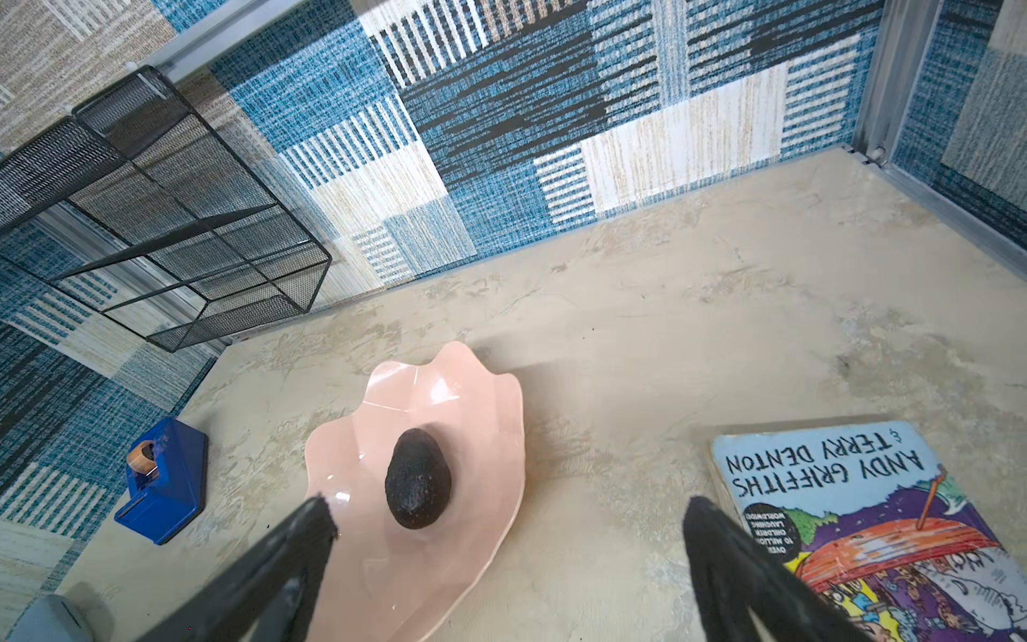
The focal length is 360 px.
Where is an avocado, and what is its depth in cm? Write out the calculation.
Location: (419, 480)
Opposite edges: (385, 478), (451, 478)
Apparent span = 451 - 385 = 66 px
Physical span ~ 6.1 cm
Depth = focal length * physical span / apparent span = 360 * 6.1 / 66 = 33.3 cm
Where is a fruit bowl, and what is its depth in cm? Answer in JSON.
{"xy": [401, 576], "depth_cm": 30.8}
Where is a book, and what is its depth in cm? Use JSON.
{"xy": [847, 498], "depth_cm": 22.8}
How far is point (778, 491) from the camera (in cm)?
24.1
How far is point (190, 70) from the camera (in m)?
0.44
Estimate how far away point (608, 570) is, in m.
0.27
